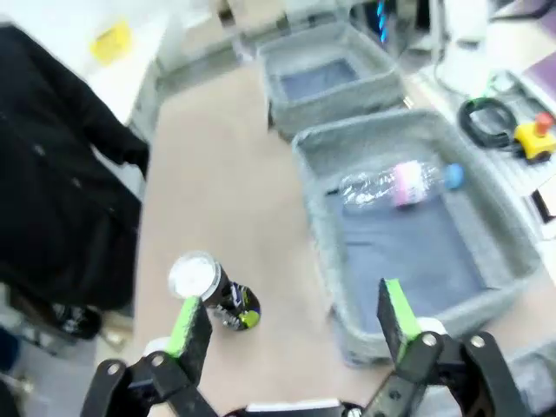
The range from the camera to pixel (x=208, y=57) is 118.1 inches.
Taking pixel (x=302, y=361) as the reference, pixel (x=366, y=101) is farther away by 5.8 inches.
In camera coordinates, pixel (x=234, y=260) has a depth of 17.9 inches.
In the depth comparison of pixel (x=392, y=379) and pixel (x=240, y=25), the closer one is pixel (x=392, y=379).
